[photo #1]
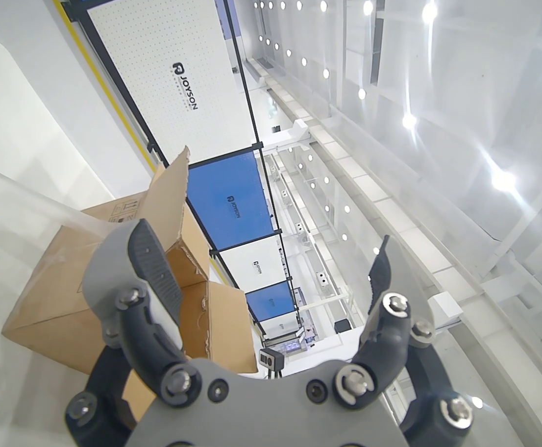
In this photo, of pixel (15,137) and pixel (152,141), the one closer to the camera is pixel (15,137).
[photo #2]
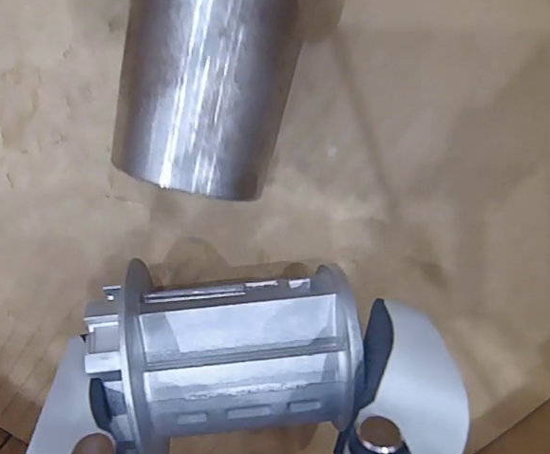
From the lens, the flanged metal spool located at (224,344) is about 0.10 metres away.
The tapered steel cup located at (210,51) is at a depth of 0.10 metres.
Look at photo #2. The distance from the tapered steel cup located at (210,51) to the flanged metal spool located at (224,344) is 0.06 metres.
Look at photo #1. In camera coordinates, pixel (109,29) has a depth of 1.71 metres.
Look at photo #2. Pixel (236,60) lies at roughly 0.10 metres from the camera.
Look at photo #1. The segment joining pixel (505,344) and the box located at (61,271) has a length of 6.24 metres.
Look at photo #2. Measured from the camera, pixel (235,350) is 0.10 metres away.
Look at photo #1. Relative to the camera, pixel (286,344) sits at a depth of 6.64 metres.
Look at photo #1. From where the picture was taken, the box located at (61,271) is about 0.32 metres away.
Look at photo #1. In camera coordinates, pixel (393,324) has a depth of 0.08 metres.
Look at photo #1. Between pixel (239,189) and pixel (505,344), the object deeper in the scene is pixel (505,344).
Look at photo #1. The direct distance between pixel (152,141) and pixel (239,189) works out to 1.14 metres.
